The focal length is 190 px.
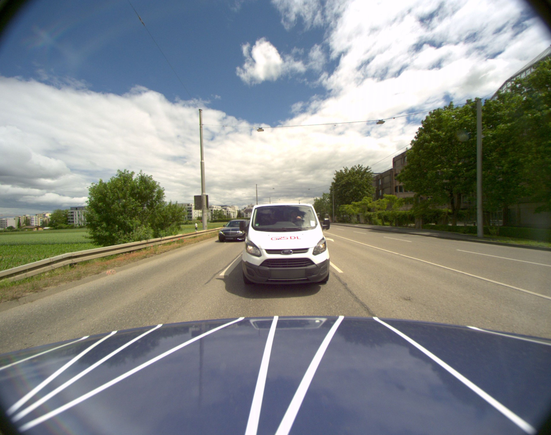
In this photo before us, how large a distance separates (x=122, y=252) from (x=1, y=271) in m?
12.0

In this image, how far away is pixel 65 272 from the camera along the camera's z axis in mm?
5443

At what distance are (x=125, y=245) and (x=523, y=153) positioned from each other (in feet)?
70.9

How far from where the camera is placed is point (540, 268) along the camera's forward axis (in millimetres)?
6048

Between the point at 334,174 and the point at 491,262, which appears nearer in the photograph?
the point at 491,262

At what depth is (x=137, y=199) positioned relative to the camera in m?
8.34

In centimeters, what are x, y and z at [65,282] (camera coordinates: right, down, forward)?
(-523, 154, 479)

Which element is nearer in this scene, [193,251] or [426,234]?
[193,251]

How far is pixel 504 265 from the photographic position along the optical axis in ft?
20.8

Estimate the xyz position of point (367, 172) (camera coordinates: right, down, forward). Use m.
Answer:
(22.46, -11.61, 47.89)

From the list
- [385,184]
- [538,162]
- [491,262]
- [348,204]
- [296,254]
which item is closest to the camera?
[296,254]

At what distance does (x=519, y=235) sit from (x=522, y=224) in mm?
11714

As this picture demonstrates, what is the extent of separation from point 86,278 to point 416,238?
17983 millimetres

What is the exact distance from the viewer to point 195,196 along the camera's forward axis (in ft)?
54.0

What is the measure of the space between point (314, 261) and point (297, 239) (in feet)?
1.90

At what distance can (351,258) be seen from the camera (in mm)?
7775

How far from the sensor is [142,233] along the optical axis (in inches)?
334

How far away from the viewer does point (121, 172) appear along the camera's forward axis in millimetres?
7666

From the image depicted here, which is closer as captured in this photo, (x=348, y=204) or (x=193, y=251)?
(x=193, y=251)

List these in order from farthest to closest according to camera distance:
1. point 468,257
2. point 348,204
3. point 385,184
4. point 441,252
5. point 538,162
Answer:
point 385,184 > point 348,204 > point 538,162 > point 441,252 > point 468,257

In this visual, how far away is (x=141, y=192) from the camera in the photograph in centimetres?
820

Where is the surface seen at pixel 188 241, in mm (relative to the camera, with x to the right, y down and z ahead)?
(-5465, 1336, 11953)

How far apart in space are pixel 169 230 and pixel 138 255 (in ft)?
10.9
